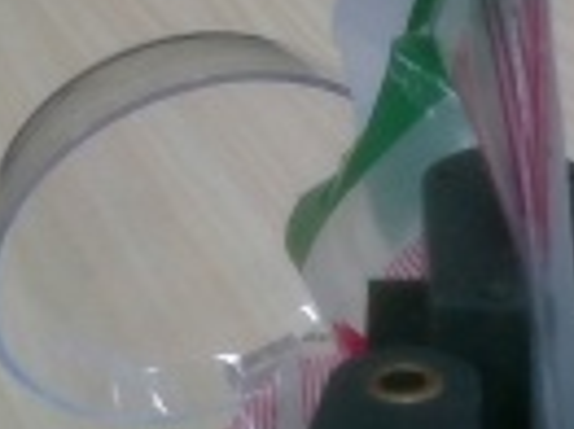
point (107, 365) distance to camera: 329 mm.
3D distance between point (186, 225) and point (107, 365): 57 mm.
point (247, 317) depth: 329 mm.
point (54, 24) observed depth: 422 mm.
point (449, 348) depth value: 81 mm.
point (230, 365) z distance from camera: 321 mm.
